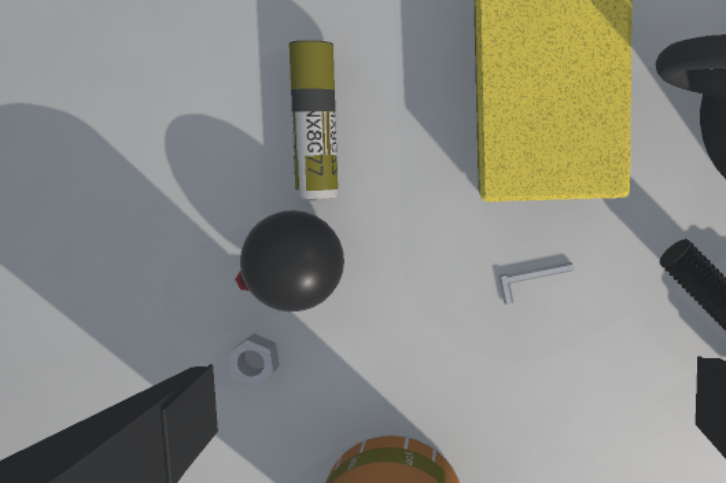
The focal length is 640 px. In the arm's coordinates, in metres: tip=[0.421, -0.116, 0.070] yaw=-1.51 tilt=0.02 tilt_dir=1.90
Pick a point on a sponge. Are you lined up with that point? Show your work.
Sponge: pixel (553, 93)
Spot straight below the gripper: (457, 267)
Gap right in the image ~ 0.038 m
Gap up in the image ~ 0.073 m
Image right, in the arm's axes = (cos(yaw), sin(yaw)) = (cos(-1.51), sin(-1.51)) = (0.061, -0.998)
Image up, in the arm's axes = (-sin(yaw), cos(yaw)) = (0.998, 0.061)
Move = gap right * image right + gap up * image up = 0.038 * (0.061, -0.998) + 0.073 * (0.998, 0.061) = (0.075, -0.033) m
Target = tip + move = (0.421, -0.116) + (0.075, -0.033) = (0.496, -0.149) m
Distance to move = sqrt(0.075**2 + (-0.033)**2) = 0.082 m
Lined up (within 0.02 m)? 0.082 >= 0.02, so no
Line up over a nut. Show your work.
Nut: pixel (251, 372)
Spot straight below the gripper: (457, 267)
Gap right in the image ~ -0.096 m
Gap up in the image ~ -0.046 m
Image right, in the arm's axes = (cos(yaw), sin(yaw)) = (cos(-1.51), sin(-1.51)) = (0.061, -0.998)
Image up, in the arm's axes = (-sin(yaw), cos(yaw)) = (0.998, 0.061)
Move = gap right * image right + gap up * image up = -0.096 * (0.061, -0.998) + (-0.046) * (0.998, 0.061) = (-0.052, 0.093) m
Target = tip + move = (0.421, -0.116) + (-0.052, 0.093) = (0.369, -0.023) m
Distance to move = sqrt((-0.052)**2 + 0.093**2) = 0.107 m
Lined up to begin with (within 0.02 m)? 0.107 >= 0.02, so no
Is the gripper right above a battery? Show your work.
Battery: pixel (313, 120)
Spot straight below the gripper: (457, 267)
Gap right in the image ~ -0.058 m
Gap up in the image ~ 0.067 m
Image right, in the arm's axes = (cos(yaw), sin(yaw)) = (cos(-1.51), sin(-1.51)) = (0.061, -0.998)
Image up, in the arm's axes = (-sin(yaw), cos(yaw)) = (0.998, 0.061)
Move = gap right * image right + gap up * image up = -0.058 * (0.061, -0.998) + 0.067 * (0.998, 0.061) = (0.063, 0.062) m
Target = tip + move = (0.421, -0.116) + (0.063, 0.062) = (0.484, -0.054) m
Distance to move = sqrt(0.063**2 + 0.062**2) = 0.088 m
Lined up (within 0.02 m)? 0.088 >= 0.02, so no
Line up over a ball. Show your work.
Ball: pixel (291, 261)
Spot straight below the gripper: (457, 267)
Gap right in the image ~ -0.064 m
Gap up in the image ~ 0.012 m
Image right, in the arm's axes = (cos(yaw), sin(yaw)) = (cos(-1.51), sin(-1.51)) = (0.061, -0.998)
Image up, in the arm's axes = (-sin(yaw), cos(yaw)) = (0.998, 0.061)
Move = gap right * image right + gap up * image up = -0.064 * (0.061, -0.998) + 0.012 * (0.998, 0.061) = (0.008, 0.065) m
Target = tip + move = (0.421, -0.116) + (0.008, 0.065) = (0.429, -0.051) m
Distance to move = sqrt(0.008**2 + 0.065**2) = 0.065 m
Lined up to begin with (within 0.02 m)? 0.065 >= 0.02, so no
